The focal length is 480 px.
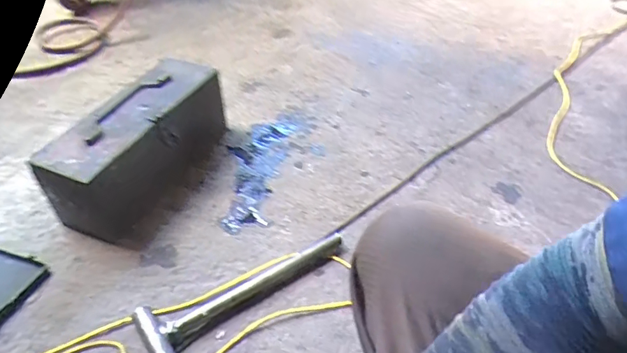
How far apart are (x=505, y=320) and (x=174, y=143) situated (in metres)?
0.870

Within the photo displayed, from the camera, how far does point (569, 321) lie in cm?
28.9

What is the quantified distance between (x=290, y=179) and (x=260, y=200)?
100mm

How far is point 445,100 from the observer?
136.1 centimetres

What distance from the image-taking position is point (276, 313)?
0.847 m

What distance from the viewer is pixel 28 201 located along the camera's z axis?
42.26 inches

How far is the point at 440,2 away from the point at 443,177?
563 millimetres

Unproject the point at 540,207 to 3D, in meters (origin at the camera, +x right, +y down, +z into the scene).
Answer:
(0.487, 0.066, 1.023)

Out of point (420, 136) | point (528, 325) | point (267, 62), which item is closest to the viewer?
point (528, 325)

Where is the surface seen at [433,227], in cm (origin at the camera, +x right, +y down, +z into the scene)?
(10.8, 4.6, 43.1)

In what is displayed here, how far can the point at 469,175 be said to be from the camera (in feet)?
3.687

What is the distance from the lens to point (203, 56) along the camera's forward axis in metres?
1.673

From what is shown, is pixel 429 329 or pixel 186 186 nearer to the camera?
pixel 429 329

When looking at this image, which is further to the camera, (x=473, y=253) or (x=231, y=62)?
(x=231, y=62)

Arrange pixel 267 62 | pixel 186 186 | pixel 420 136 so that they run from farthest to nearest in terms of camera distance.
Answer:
pixel 267 62 → pixel 420 136 → pixel 186 186

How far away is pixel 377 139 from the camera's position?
4.020 ft

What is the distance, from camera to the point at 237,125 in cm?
128.5

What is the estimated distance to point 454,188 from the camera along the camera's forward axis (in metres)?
1.096

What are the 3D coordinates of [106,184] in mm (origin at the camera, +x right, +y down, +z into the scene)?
(-394, 15, 907)

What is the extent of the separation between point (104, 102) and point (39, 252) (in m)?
0.516

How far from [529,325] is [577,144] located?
101.2cm

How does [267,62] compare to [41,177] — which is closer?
[41,177]

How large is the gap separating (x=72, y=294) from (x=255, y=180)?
43.5 cm
